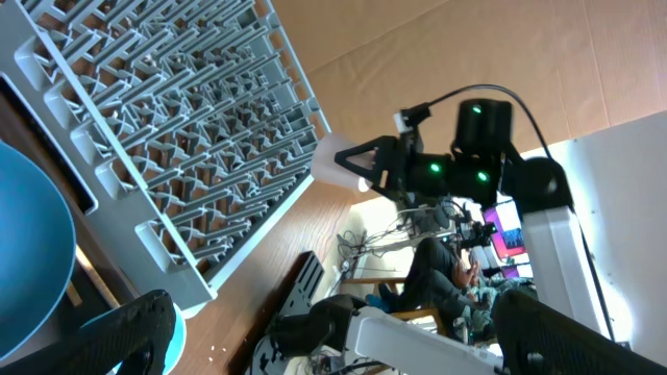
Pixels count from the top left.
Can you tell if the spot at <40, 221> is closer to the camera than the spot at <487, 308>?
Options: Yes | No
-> Yes
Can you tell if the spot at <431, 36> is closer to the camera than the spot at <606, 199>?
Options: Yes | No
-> Yes
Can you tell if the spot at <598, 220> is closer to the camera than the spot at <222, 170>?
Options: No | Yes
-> No
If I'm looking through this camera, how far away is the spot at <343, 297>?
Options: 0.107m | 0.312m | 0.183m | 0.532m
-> 0.532m
